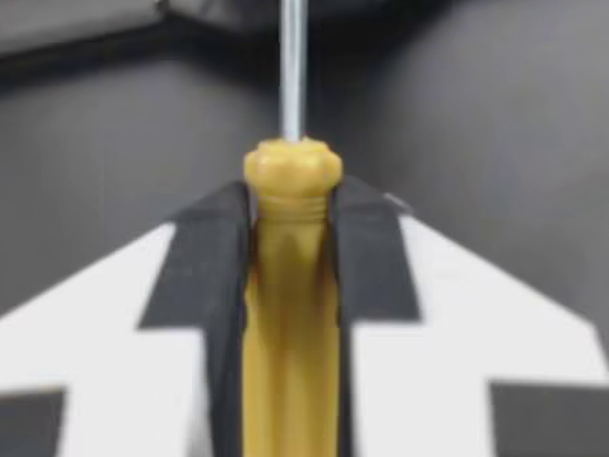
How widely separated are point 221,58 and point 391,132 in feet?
0.479

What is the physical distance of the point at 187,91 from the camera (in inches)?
21.32

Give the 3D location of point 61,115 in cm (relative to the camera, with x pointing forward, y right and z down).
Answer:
(54.7, -15.4, -7.1)

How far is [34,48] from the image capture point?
0.592 meters

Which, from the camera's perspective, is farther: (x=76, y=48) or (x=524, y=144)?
(x=76, y=48)

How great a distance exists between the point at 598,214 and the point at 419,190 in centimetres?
8.5

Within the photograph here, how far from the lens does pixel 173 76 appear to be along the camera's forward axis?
55.8cm

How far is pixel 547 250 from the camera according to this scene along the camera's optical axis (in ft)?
1.292

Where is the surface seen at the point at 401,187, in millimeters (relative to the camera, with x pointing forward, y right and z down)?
(441, 48, -21)

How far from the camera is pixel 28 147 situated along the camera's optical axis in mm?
527

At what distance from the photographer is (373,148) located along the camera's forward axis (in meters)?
0.469

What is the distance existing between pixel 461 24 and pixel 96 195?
24.8cm

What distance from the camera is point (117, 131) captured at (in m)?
0.522

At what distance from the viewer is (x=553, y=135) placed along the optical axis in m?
0.452

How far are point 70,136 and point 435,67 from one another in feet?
0.732

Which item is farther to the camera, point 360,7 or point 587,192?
point 360,7

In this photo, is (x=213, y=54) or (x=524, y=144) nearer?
(x=524, y=144)

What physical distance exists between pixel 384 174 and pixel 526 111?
87mm

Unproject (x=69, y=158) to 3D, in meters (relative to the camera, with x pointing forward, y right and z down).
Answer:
(0.510, -0.139, -0.041)

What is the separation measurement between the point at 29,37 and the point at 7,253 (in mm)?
208

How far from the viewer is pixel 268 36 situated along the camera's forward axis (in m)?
0.549
